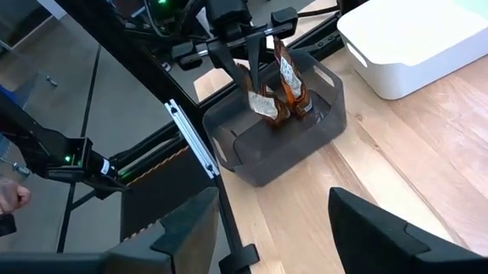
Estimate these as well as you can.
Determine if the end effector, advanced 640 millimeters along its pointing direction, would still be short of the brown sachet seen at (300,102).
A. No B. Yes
A. No
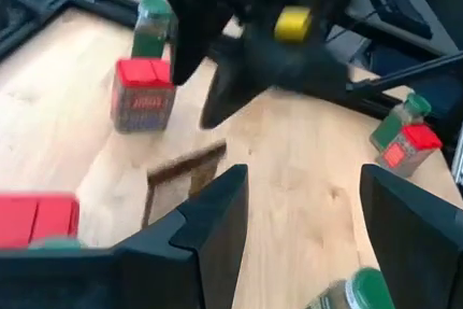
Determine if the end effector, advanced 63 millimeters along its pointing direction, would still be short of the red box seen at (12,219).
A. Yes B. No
A. Yes
